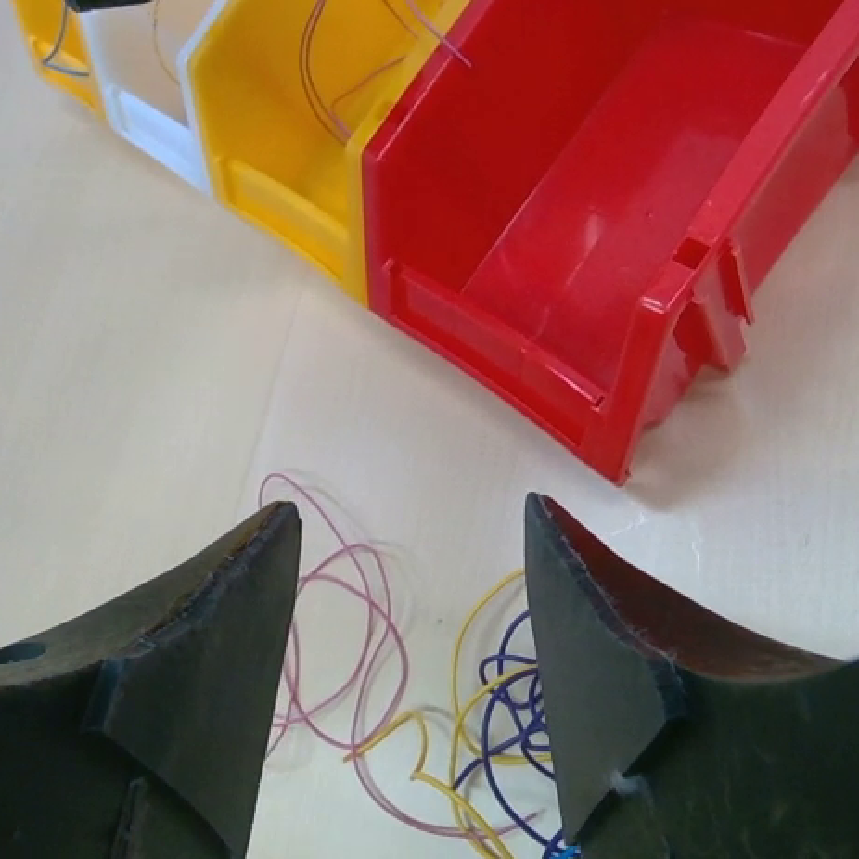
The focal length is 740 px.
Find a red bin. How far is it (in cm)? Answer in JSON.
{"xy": [587, 188], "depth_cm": 28.9}
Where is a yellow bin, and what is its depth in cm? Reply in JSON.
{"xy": [303, 64], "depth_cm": 33.4}
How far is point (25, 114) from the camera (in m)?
0.545
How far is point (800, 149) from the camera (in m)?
0.203
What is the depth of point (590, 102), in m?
0.294
